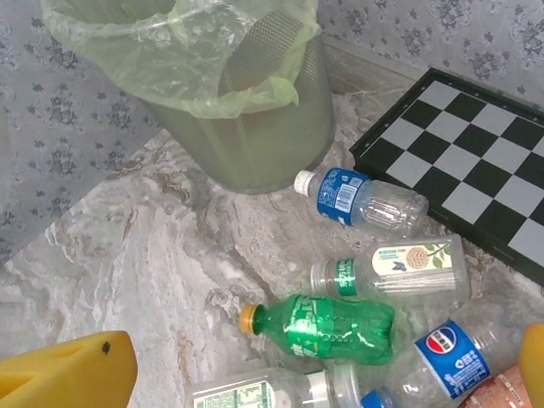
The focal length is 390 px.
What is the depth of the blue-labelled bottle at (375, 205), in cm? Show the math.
Actual size ≈ 16.1 cm
Edges: (296, 180), (421, 221)
Size in the image = √((421 - 296)² + (221 - 180)²) = 132 px
Distance from the camera = focal length × actual size / size in the image = 390 × 16.1 / 132 = 47.6 cm
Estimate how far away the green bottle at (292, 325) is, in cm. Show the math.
Actual size ≈ 15.7 cm
Edges: (239, 321), (392, 334)
Size in the image = √((392 - 239)² + (334 - 321)²) = 154 px
Distance from the camera = focal length × actual size / size in the image = 390 × 15.7 / 154 = 39.8 cm
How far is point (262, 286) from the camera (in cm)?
47.4
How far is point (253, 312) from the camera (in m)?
0.412
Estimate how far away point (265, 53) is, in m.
0.348
